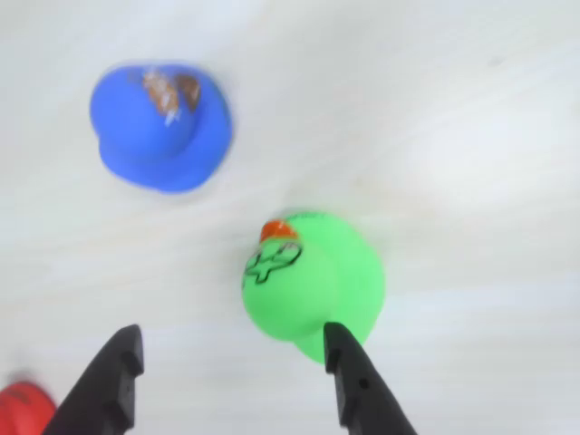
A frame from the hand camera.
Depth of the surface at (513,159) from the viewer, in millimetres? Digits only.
130

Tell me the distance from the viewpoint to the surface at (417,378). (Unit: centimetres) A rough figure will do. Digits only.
15

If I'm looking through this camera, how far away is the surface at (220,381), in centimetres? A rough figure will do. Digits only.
18

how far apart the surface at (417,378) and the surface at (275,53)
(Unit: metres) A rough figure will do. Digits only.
0.17

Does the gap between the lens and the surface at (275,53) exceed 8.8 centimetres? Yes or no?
Yes.

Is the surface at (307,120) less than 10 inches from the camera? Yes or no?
Yes.

